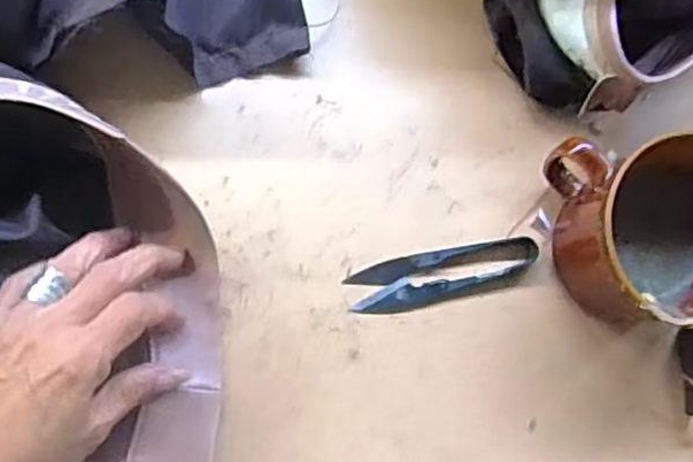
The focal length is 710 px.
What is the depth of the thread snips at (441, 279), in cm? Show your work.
Edges: (346, 286), (537, 241)
Actual size ≈ 10.0 cm
Size in the image = √((537 − 346)² + (286 − 241)²) = 196 px
Depth = focal length × actual size ÷ size in the image = 710 × 10.0 ÷ 196 = 36.2 cm
